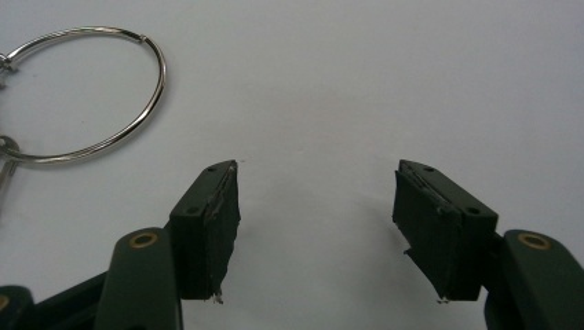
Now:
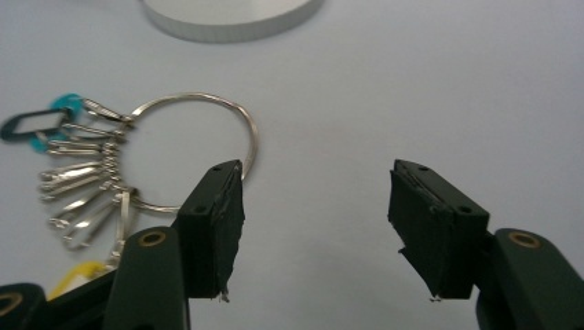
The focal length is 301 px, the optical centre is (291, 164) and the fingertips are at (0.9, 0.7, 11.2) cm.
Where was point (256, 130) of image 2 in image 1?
[167, 64]
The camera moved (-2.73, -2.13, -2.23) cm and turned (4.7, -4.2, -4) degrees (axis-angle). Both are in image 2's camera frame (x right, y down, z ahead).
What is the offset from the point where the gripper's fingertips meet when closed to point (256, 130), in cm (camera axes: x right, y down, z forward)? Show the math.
Match in image 1: (167, 64)
Lens distortion: small
With the camera's turn undone = (167, 64) rotated by (-4.7, 4.2, 4) degrees = (201, 86)
Shift in x = 201 − 256 = -55 px
Pixels from centre = 201 − 291 = -90 px
Depth = (focal length × move right − pixels from centre × move ahead) ÷ shift = (301 × (-2.73) − (-90) × (-2.23)) ÷ (-55) = (-821.73 − 200.7) ÷ (-55) = -1022.43 ÷ (-55) = 18.6 cm
Right of the camera = (x − centre x) × depth ÷ focal length = (256 − 291) × 18.6 ÷ 301 = -2.2 cm
Down from the camera = (y − centre y) × depth ÷ focal length = (130 − 164) × 18.6 ÷ 301 = -2.1 cm
Offset = (right, down, depth) − fingertips = (-2.2, -2.1, 18.6) − (0.9, 0.7, 11.2) = (-3.1, -2.8, 7.4) cm
Is that point where the fingertips would close? no
